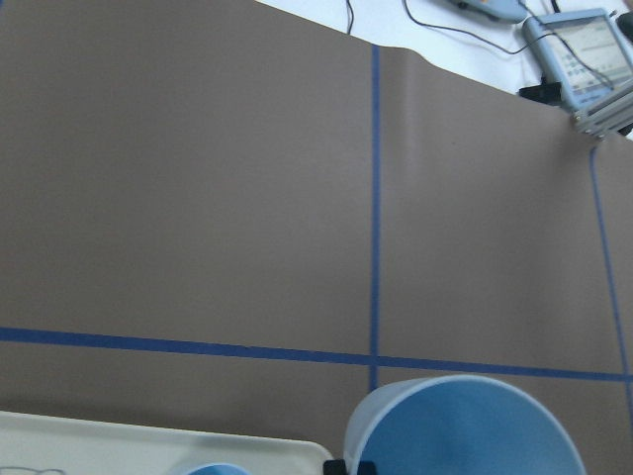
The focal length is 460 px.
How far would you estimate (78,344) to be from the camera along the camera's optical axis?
0.36 m

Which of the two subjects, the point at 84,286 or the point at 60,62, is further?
the point at 60,62

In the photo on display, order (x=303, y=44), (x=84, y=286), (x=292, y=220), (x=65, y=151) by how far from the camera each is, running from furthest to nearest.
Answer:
(x=303, y=44) > (x=292, y=220) > (x=65, y=151) > (x=84, y=286)

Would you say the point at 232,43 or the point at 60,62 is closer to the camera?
the point at 60,62

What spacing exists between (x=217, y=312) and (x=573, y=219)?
1.755ft

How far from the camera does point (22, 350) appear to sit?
34.5cm

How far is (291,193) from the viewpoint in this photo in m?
0.48

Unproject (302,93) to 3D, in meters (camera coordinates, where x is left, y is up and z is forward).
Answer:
(0.017, 0.168, 0.526)

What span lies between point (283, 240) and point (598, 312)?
46.6 cm

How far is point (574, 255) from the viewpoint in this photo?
2.112 ft

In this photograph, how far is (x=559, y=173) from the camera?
2.239 ft

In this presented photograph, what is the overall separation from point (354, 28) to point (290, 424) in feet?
2.01

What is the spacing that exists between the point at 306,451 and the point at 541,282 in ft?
1.26

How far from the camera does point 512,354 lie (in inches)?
21.47

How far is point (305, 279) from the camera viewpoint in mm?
460

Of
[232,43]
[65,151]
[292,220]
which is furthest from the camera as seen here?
[232,43]

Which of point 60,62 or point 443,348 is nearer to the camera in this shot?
point 60,62

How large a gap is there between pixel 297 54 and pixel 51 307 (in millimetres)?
373

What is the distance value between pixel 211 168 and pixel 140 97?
0.310 feet

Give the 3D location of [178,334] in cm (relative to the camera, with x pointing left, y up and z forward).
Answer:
(11.9, -8.1, 39.5)

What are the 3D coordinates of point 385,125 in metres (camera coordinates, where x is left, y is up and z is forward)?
(-0.084, 0.142, 0.566)

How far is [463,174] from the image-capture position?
59.7 centimetres

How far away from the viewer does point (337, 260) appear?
0.48m
